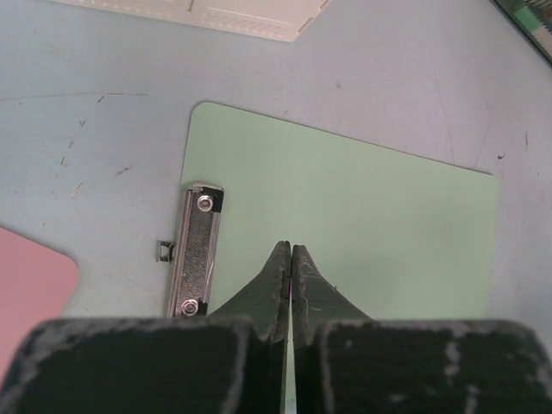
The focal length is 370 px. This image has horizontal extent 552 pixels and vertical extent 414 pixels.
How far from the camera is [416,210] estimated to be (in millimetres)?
335

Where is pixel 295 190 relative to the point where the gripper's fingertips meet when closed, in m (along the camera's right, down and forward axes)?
(0.009, -0.032, 0.143)

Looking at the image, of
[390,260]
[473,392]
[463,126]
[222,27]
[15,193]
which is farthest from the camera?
[463,126]

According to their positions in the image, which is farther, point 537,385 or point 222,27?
point 222,27

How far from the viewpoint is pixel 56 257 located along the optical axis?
0.232 m

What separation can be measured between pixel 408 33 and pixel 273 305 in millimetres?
332

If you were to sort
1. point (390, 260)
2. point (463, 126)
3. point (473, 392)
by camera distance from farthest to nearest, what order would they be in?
point (463, 126)
point (390, 260)
point (473, 392)

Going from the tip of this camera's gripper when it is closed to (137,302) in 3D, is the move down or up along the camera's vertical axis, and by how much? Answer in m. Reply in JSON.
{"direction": "down", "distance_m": 0.045}

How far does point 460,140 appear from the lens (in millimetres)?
356

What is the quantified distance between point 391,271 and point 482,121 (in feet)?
0.613

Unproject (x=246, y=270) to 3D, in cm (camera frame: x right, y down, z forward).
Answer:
(-2.2, 4.7, 27.7)

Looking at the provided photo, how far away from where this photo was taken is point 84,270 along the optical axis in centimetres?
24.0

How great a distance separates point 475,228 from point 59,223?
358 mm

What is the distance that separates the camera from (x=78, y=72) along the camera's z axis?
0.240m

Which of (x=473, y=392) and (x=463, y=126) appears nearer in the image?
(x=473, y=392)

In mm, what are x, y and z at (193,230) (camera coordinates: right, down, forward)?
(-56, 16, 256)

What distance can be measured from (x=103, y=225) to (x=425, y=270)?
10.71 inches

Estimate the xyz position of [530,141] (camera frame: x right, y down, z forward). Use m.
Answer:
(0.282, -0.072, 0.393)

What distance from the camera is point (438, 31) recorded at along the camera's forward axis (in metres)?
0.347

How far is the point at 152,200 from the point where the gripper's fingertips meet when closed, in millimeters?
141

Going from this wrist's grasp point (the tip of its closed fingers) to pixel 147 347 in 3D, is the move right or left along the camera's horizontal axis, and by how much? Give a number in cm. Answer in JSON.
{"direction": "left", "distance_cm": 1.9}

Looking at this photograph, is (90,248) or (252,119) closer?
(90,248)

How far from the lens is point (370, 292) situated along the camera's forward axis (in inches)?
12.44

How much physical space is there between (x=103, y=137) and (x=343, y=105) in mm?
184

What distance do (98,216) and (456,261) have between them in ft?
1.030

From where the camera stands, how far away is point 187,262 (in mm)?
255

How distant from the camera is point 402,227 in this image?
1.079ft
